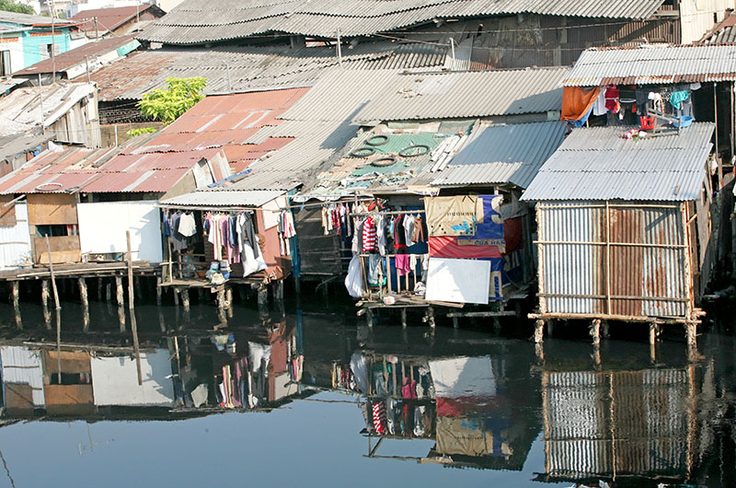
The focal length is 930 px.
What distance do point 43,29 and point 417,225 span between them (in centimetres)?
3395

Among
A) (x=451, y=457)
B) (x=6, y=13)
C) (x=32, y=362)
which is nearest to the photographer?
(x=451, y=457)

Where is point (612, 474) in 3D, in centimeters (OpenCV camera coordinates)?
(362, 342, 1384)

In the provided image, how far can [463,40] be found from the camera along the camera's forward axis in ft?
116

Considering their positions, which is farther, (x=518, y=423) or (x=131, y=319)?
(x=131, y=319)

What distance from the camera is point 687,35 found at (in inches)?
1186

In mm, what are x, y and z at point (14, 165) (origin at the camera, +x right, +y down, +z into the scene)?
(-11554, -2569, 30469)

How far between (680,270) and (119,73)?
3079 centimetres

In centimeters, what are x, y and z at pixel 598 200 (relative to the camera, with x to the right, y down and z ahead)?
(457, -87, 1848)

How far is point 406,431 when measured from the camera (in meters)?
16.5

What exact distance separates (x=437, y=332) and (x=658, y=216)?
596 centimetres

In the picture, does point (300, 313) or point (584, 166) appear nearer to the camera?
point (584, 166)

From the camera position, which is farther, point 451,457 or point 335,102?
point 335,102

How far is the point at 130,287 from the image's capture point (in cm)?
2644

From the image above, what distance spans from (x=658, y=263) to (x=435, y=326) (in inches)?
230

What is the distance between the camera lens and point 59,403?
19.9 m

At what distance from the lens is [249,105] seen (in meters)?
33.9

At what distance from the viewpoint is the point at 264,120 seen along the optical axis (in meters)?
32.3

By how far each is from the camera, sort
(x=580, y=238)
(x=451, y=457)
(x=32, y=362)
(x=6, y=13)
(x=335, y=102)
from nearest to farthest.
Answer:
(x=451, y=457) < (x=580, y=238) < (x=32, y=362) < (x=335, y=102) < (x=6, y=13)

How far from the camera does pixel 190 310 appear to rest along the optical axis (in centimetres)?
2636

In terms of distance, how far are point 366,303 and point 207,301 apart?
698 centimetres

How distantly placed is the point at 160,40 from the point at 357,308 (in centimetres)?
2541

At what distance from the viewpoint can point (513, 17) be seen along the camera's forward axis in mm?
33406
